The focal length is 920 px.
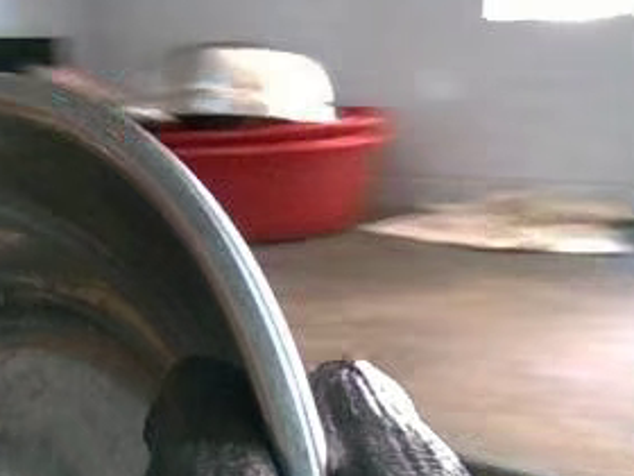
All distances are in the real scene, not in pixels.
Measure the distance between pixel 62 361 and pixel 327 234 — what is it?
0.746 metres

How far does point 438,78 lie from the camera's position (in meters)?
0.985

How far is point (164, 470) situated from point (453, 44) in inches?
36.97

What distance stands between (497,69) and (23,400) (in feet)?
2.820

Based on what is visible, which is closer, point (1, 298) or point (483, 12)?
point (1, 298)

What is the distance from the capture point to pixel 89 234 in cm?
13.4

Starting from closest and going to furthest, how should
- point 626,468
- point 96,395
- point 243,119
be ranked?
point 96,395, point 626,468, point 243,119

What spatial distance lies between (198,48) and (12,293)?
2.435 ft

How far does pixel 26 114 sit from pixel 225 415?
57 mm

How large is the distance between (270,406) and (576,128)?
89.0 cm

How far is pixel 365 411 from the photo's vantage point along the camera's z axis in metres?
0.081

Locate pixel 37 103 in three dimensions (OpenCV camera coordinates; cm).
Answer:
(-3.5, -1.7, 11.2)

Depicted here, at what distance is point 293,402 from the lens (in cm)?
7.6

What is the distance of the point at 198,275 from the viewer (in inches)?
3.43

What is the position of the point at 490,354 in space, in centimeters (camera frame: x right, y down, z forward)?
(9.1, 6.3, 50.7)

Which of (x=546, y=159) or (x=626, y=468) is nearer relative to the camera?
(x=626, y=468)

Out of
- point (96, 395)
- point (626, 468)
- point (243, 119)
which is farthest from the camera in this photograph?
point (243, 119)

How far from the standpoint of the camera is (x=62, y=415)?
0.469ft

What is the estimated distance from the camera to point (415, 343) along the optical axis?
1.728ft

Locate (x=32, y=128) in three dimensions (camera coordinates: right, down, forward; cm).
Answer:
(-3.7, -1.4, 11.6)

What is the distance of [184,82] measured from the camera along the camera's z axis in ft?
2.802

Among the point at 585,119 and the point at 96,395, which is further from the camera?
the point at 585,119

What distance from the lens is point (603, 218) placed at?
0.874m
